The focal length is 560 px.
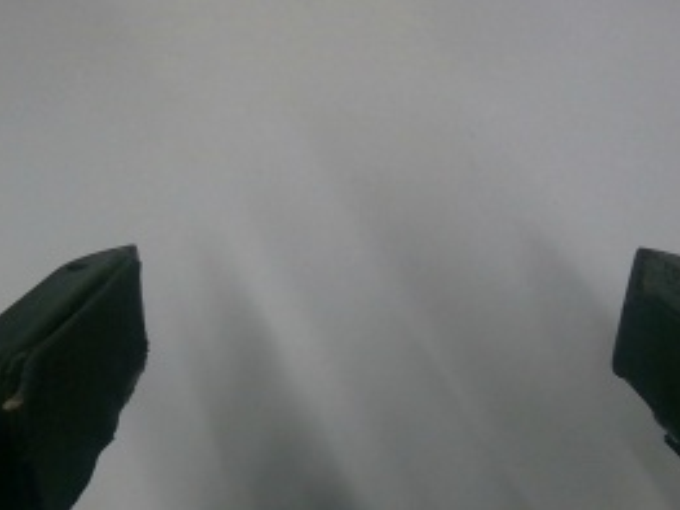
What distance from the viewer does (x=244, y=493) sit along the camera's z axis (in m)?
0.130

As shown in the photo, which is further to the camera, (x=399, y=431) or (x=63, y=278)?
(x=399, y=431)

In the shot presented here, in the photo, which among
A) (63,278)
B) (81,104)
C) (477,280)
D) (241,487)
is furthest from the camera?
(81,104)

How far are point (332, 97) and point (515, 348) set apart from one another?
0.096m

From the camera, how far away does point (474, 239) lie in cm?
15.9

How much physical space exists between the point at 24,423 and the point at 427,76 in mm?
161

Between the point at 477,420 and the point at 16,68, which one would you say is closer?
the point at 477,420

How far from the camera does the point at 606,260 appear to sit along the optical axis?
157 millimetres

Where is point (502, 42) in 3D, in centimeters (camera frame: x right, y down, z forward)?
(5.6, -7.3, 19.4)

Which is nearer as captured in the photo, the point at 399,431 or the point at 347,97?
the point at 399,431

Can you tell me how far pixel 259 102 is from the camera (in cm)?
18.1

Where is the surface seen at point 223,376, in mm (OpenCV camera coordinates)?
(-29, 31, 142)

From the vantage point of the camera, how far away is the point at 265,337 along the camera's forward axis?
0.480 ft

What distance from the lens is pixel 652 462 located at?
5.25 inches

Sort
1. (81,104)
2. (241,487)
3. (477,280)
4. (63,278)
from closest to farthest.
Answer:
(63,278)
(241,487)
(477,280)
(81,104)

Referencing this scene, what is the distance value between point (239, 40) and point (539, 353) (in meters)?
0.141

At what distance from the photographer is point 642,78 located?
187mm

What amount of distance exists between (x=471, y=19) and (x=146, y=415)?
0.549 feet

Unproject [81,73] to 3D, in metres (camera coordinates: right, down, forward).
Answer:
(-0.088, -0.062, 0.187)

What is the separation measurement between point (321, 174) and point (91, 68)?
91mm

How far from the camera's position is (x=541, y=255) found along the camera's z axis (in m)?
0.157

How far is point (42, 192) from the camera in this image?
166 mm

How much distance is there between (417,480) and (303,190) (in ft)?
0.277
